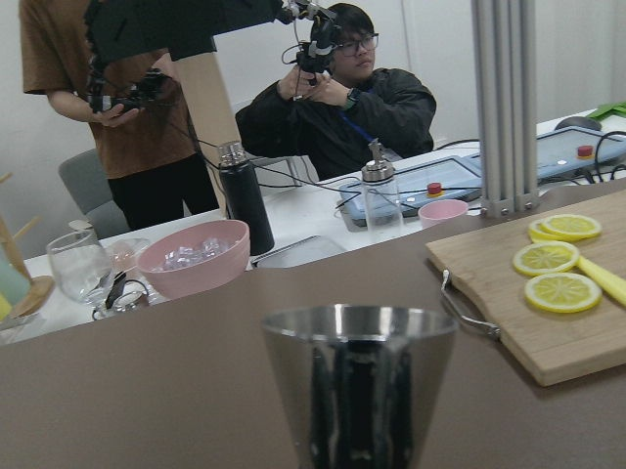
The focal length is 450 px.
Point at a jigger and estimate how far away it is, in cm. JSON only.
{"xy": [359, 370], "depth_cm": 16.6}
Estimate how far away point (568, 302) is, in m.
0.378
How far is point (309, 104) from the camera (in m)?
1.538
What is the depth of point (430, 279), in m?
0.504
